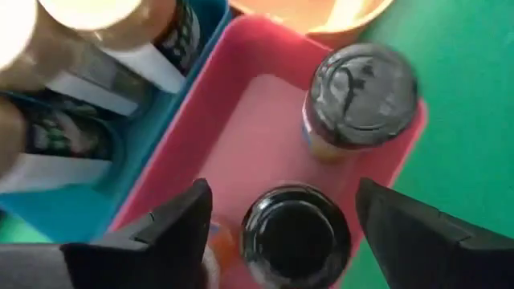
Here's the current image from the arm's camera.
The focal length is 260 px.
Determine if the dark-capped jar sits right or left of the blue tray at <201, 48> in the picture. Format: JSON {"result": "right"}
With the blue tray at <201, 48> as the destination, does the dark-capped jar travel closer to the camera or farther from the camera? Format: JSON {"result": "farther"}
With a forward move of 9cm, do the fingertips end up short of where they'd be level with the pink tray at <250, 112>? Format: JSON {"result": true}
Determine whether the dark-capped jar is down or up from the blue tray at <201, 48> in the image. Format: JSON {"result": "down"}
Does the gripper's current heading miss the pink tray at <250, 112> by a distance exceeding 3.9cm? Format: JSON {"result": false}
